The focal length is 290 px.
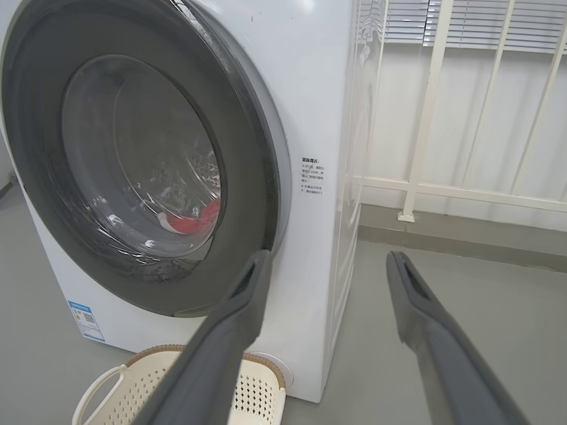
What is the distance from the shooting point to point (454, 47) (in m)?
1.134

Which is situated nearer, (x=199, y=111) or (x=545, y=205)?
(x=199, y=111)

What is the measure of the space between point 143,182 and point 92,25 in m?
0.283

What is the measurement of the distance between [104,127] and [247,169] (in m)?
0.358

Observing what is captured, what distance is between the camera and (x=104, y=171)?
0.595 metres

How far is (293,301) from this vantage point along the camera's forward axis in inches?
18.77

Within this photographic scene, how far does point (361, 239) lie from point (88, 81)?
3.522ft

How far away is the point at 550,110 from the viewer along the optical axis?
1095mm

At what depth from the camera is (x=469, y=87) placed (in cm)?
119.1

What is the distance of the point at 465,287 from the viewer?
3.116 ft

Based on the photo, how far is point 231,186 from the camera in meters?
0.394

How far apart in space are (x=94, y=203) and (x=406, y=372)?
2.477 ft

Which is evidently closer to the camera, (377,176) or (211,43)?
(211,43)

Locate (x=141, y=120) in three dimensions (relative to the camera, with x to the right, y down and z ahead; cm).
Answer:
(-24.2, -15.7, 54.2)

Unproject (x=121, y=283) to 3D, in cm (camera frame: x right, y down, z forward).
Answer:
(-29.1, 13.0, 55.1)

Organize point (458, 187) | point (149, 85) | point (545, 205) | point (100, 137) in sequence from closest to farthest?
point (149, 85) < point (100, 137) < point (545, 205) < point (458, 187)

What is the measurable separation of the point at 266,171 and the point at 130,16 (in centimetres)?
23.4

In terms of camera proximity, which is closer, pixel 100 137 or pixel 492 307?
pixel 100 137

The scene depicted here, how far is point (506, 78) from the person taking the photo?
1125mm

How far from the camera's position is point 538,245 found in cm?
108.0

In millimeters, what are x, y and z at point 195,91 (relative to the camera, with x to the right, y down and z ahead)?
(-103, -143, 370)

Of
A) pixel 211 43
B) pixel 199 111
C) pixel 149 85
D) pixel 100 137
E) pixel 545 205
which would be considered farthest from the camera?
pixel 545 205

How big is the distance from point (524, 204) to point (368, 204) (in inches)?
27.31
